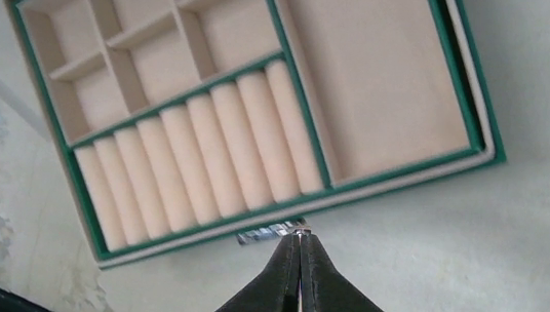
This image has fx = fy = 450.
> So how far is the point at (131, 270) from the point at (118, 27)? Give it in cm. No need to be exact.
Looks like 17 cm.
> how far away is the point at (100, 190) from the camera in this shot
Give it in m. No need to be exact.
About 0.26 m from the camera.
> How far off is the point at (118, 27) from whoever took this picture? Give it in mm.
259 mm or so.
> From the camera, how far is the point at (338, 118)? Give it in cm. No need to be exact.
Looks like 21 cm.
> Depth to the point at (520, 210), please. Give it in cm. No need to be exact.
22 cm from the camera.
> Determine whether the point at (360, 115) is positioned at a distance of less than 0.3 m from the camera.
yes
